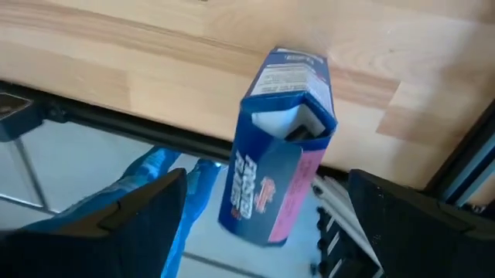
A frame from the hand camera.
lateral offset of the blue cereal box at 286,120 from the gripper fingers in centimetres?
Answer:
0.4 to the right
Estimate the camera's range to the blue cereal box at 286,120. [centimetres] Number only.
Answer:
9.3
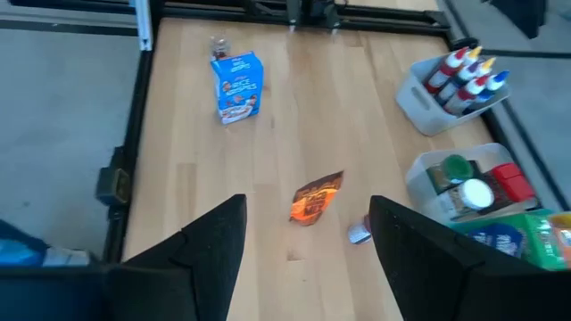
lateral offset of the blue cereal box at 238,69 from the gripper fingers in centimetres?
Answer:
8.2 to the left
Estimate the camera's range to the blue cereal box at 238,69. [centimetres] Number only.
Answer:
44.6
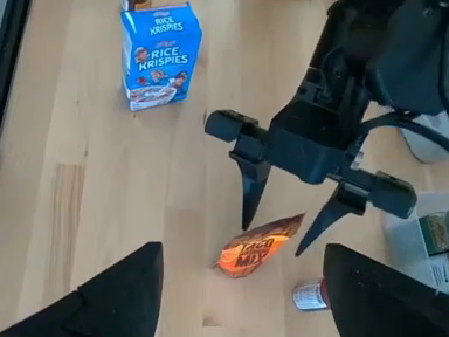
lateral offset of the blue cereal box at 163,29 from the gripper fingers in centimetres?
Answer:
5.9 to the left
Estimate the camera's range to the blue cereal box at 163,29. [centimetres] Number only.
Answer:
36.6
